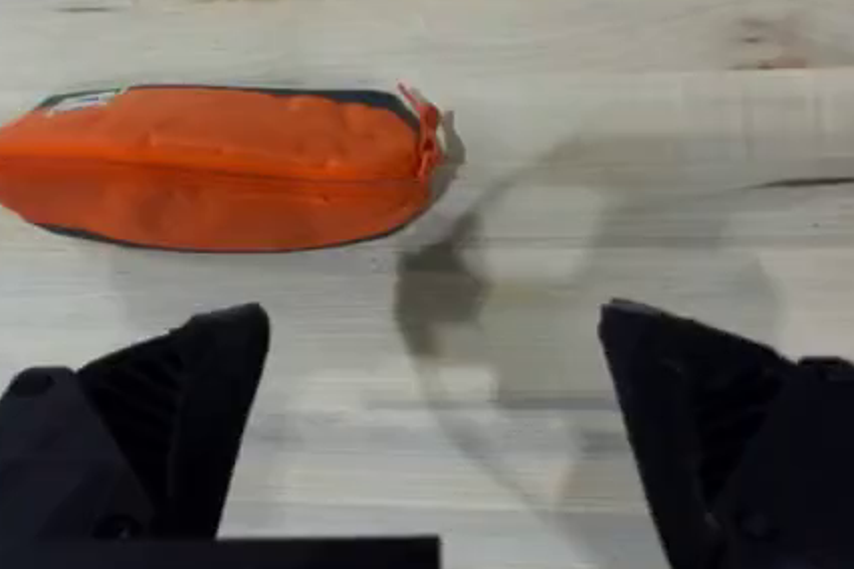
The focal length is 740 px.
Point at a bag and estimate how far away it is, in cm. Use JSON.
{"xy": [167, 167], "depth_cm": 32.1}
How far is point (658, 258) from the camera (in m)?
0.389
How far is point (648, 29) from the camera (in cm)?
38.1
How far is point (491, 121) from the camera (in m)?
0.393
